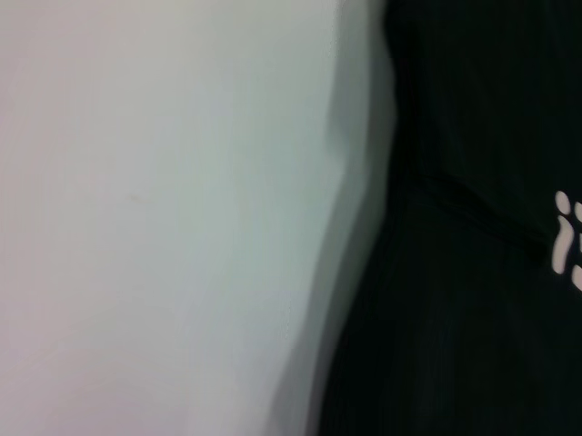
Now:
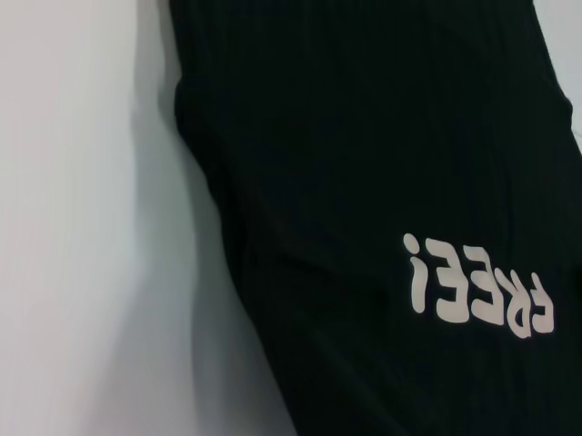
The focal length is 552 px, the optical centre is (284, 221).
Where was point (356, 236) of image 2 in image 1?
[514, 178]
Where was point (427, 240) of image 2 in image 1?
[577, 204]
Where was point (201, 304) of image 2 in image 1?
[364, 197]
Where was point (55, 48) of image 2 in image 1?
out of view
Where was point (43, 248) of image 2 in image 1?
[245, 98]
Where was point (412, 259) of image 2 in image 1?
[560, 218]
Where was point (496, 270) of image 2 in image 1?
out of view
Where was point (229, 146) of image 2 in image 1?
[420, 48]
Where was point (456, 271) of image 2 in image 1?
out of view
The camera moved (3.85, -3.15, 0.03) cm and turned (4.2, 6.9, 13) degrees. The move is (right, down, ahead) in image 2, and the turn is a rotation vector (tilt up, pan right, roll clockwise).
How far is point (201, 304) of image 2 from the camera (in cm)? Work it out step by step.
Match in image 1: (364, 197)
Lens distortion: small
Corrected for the turn = (364, 197) rotated by (-4.2, -6.9, -13) degrees = (295, 228)
Shift in x = 295 - 201 = 94 px
Pixels from centre = 295 - 284 = 11 px
Depth = (focal length * move right - pixels from centre * move ahead) / shift = (552 * 3.85 - 11 * 0.03) / 94 = (2125.2 - 0.33) / 94 = 2124.87 / 94 = 22.6 cm
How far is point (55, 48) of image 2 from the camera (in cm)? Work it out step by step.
Match in image 1: out of view, so can't triangulate
Estimated depth ~ 22.4 cm
